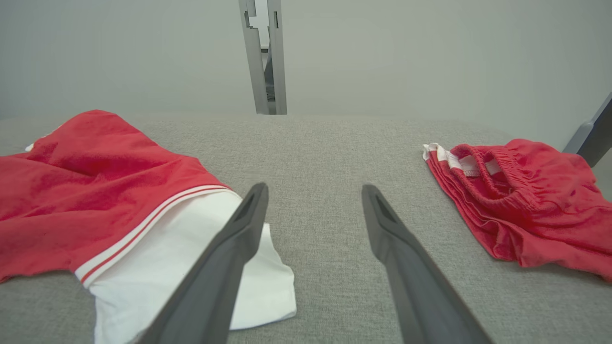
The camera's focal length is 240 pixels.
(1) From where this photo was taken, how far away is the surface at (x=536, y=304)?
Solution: About 6.1 inches from the camera.
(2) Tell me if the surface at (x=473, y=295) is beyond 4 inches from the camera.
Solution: Yep.
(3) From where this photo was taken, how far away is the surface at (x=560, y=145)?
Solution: 28.0 inches, roughly.
